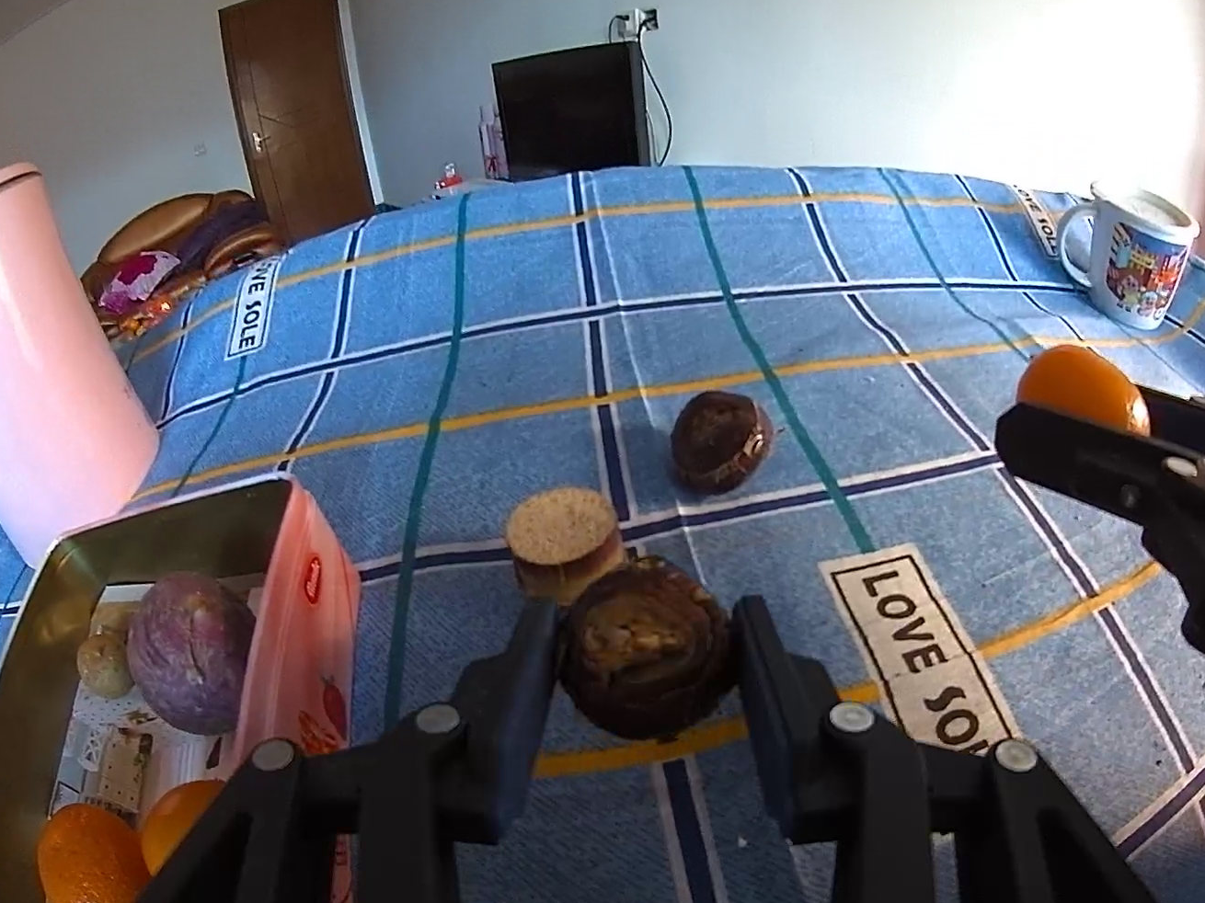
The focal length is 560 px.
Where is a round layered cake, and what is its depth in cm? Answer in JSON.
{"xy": [563, 539], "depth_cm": 15.4}
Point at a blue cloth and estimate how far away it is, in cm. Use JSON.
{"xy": [752, 300], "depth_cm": 31.1}
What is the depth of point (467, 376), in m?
0.27
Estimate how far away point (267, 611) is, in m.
0.11
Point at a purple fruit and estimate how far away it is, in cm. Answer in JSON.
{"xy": [189, 651], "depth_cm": 10.8}
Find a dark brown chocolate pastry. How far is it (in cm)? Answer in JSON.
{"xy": [648, 646], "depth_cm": 10.2}
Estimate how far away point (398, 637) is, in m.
0.16
